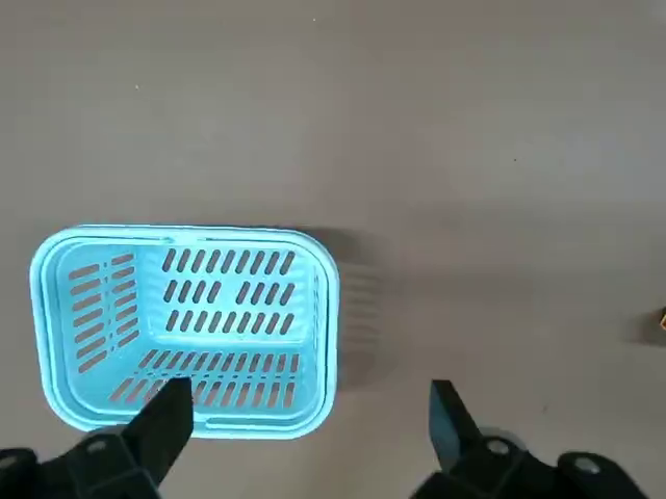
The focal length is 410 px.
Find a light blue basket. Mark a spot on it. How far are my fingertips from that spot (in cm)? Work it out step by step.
Where the fingertips would meet: pixel (313, 386), depth ~ 15.6 cm
Light blue basket: pixel (142, 306), depth ~ 59.7 cm
Forward = object depth - fingertip depth = 59.7 - 15.6 = 44.1 cm
Right of the fingertips ~ -27.8 cm
Down from the fingertips ~ 2.5 cm
Total distance = sqrt(forward**2 + right**2 + down**2) = sqrt(44.1**2 + (-27.8)**2 + 2.5**2) = 52.2 cm
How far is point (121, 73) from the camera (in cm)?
54.5
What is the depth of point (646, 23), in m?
0.532
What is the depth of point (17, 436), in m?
0.647
